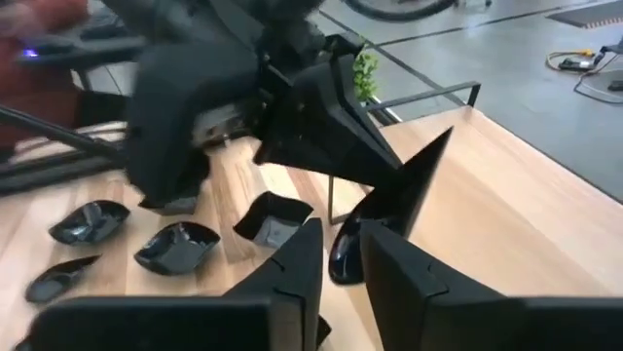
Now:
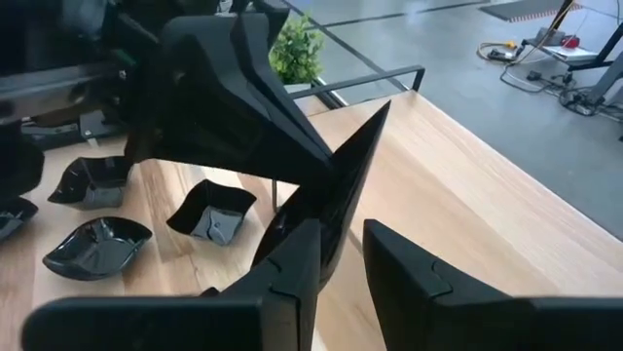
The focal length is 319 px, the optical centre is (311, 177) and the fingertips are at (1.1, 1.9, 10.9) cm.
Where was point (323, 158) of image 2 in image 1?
[396, 167]
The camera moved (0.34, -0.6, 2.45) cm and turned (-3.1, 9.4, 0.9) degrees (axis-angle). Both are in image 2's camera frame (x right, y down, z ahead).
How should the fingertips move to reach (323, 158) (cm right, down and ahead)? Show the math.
Match in image 1: (396, 167)
Lens distortion: too large to triangulate
Depth ≈ 12.2 cm
Right of the camera = (x − centre x) × depth / focal length = (323 − 311) × 12.2 / 319 = 0.5 cm
Down from the camera = (y − centre y) × depth / focal length = (158 − 177) × 12.2 / 319 = -0.7 cm
Offset = (right, down, depth) − fingertips = (0.5, -0.7, 12.2) − (1.1, 1.9, 10.9) = (-0.6, -2.6, 1.3) cm
Between the fingers? no
